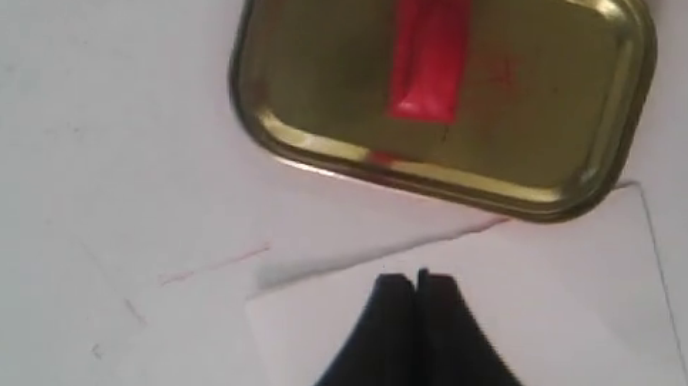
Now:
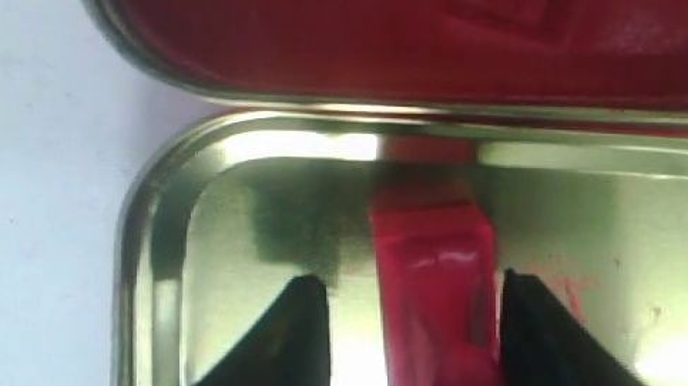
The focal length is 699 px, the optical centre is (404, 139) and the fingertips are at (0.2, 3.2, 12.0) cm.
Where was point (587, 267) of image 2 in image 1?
[520, 51]
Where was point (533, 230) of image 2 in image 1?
[493, 20]
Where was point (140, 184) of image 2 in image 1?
out of view
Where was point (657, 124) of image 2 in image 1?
out of view
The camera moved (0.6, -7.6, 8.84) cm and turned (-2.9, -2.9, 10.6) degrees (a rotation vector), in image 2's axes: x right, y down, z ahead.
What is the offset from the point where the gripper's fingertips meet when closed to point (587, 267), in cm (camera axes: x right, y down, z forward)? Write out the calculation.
In image 1: (520, 51)
Lens distortion: small
With the camera's turn undone = (520, 51) rotated by (2.9, 2.9, -10.6) degrees = (536, -10)
Shift in y = -10 - 267 = -277 px
Pixels from centre = -10 - 139 = -149 px
Depth = (focal length × move down - pixels from centre × move ahead) / shift = (699 × (-7.6) - (-149) × 8.84) / (-277) = (-5312.4 - (-1317.16)) / (-277) = -3995.24 / (-277) = 14.4 cm
Right of the camera = (x - centre x) × depth / focal length = (587 - 404) × 14.4 / 699 = 3.8 cm
Down from the camera = (y - centre y) × depth / focal length = (267 - 139) × 14.4 / 699 = 2.6 cm
From the fingertips = (right, down, depth) - fingertips = (3.8, 2.6, 14.4) - (0.2, 3.2, 12.0) = (3.6, -0.6, 2.4) cm
Between the fingers? no
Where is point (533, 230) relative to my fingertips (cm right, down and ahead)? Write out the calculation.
In image 1: (493, 20)
Lens distortion: small
With the camera's turn undone = (493, 20) rotated by (2.9, 2.9, -10.6) degrees = (503, -35)
Shift in y = -35 - 230 = -265 px
Pixels from centre = -35 - 139 = -174 px
Depth = (focal length × move down - pixels from centre × move ahead) / shift = (699 × (-7.6) - (-174) × 8.84) / (-265) = (-5312.4 - (-1538.16)) / (-265) = -3774.24 / (-265) = 14.2 cm
Right of the camera = (x - centre x) × depth / focal length = (533 - 404) × 14.2 / 699 = 2.6 cm
Down from the camera = (y - centre y) × depth / focal length = (230 - 139) × 14.2 / 699 = 1.8 cm
From the fingertips = (right, down, depth) - fingertips = (2.6, 1.8, 14.2) - (0.2, 3.2, 12.0) = (2.4, -1.4, 2.2) cm
Between the fingers? no
